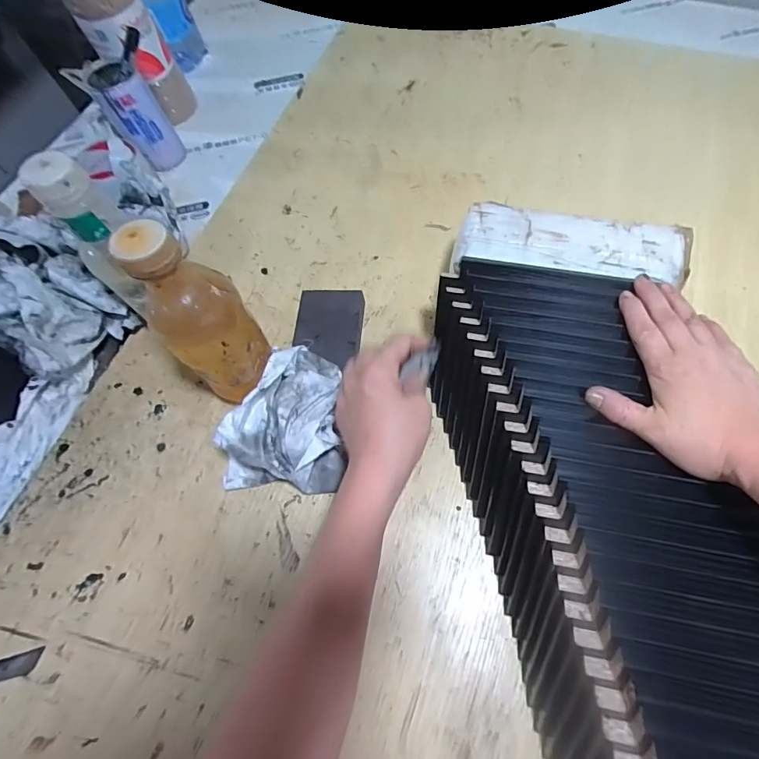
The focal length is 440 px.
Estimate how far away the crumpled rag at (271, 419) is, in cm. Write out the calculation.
Edge pixels: (301, 345), (301, 493)
True size ~ 14.3 cm
Apparent size = 493 - 345 = 148 px
Depth = focal length * true size / apparent size = 440 * 14.3 / 148 = 42.5 cm
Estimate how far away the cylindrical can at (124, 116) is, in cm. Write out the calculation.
Edge pixels: (88, 63), (182, 163)
True size ~ 18.9 cm
Apparent size = sqrt((182 - 88)**2 + (163 - 63)**2) = 137 px
Depth = focal length * true size / apparent size = 440 * 18.9 / 137 = 60.7 cm
